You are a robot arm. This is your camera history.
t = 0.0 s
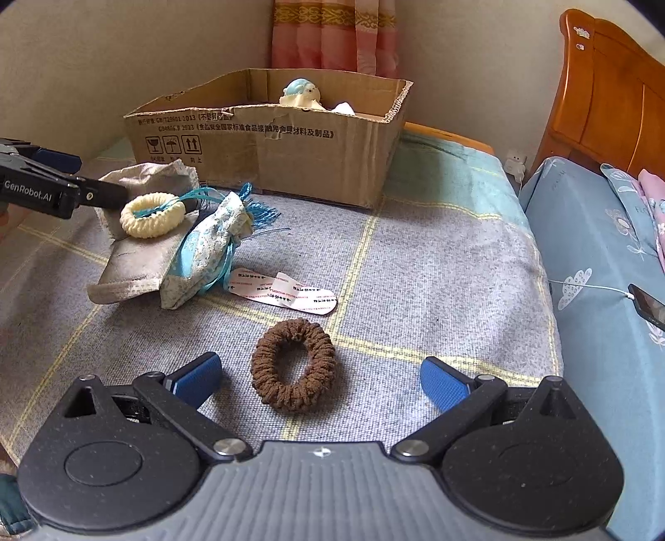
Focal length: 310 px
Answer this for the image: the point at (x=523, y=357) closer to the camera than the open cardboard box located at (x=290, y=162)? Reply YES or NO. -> YES
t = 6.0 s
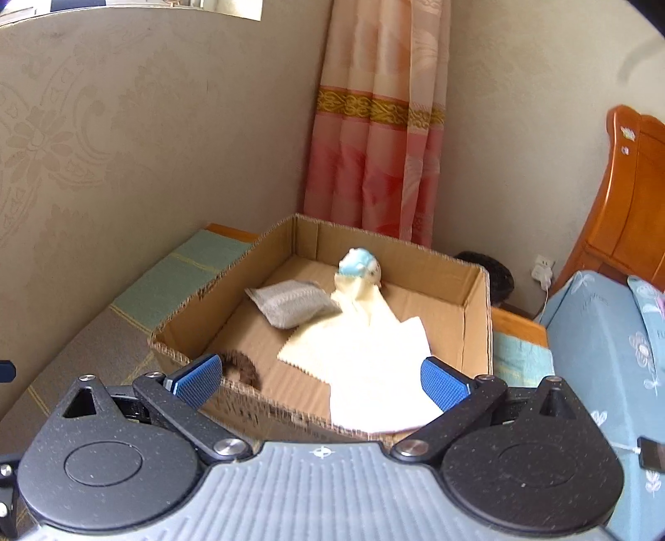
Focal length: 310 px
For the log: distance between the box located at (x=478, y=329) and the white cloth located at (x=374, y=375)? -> roughly 11.4 centimeters
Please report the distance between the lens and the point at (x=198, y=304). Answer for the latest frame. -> Roughly 24.9 centimeters from the viewpoint.
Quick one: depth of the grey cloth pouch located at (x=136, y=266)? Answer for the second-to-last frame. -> The grey cloth pouch located at (x=136, y=266) sits about 15.2 centimeters away.
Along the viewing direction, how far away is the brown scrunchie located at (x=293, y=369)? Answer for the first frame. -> Approximately 15.0 centimeters.
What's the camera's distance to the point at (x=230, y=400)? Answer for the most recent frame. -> It's roughly 19.6 centimeters from the lens.
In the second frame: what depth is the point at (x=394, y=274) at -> Close to 37.2 centimeters.
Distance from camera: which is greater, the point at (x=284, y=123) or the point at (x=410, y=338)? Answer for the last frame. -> The point at (x=284, y=123) is the more distant one.
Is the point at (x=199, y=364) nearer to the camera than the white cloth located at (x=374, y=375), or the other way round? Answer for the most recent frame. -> The point at (x=199, y=364) is closest.
